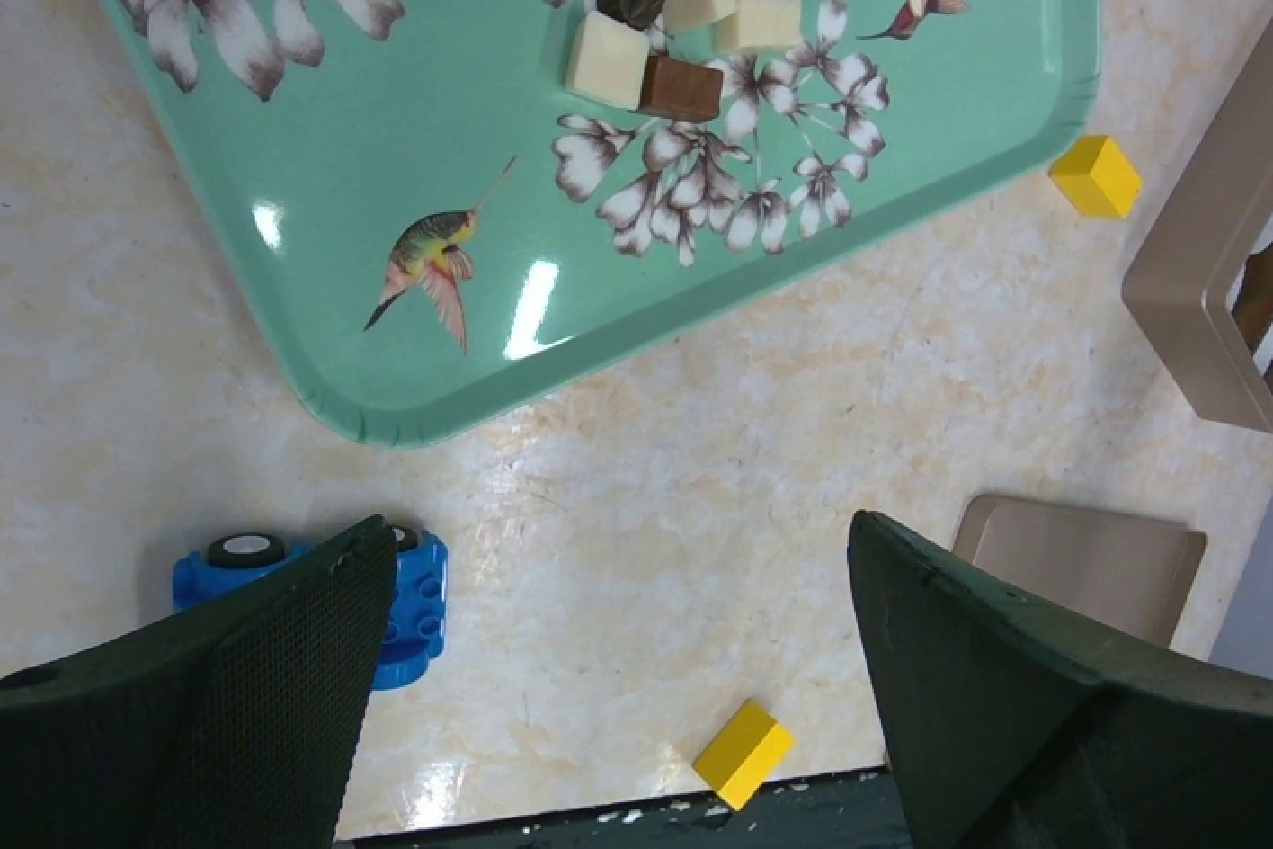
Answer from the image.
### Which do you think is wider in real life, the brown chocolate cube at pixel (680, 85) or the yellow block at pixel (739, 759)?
The yellow block.

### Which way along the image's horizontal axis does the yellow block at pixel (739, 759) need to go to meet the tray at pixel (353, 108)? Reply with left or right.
Left.

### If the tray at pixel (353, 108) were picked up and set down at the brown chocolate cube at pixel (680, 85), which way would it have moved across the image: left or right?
Right.

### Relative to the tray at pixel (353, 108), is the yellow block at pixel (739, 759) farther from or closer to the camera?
Farther.

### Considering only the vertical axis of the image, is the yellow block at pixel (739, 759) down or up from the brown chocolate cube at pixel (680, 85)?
Down.

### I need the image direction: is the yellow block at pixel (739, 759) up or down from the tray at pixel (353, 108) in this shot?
Down.

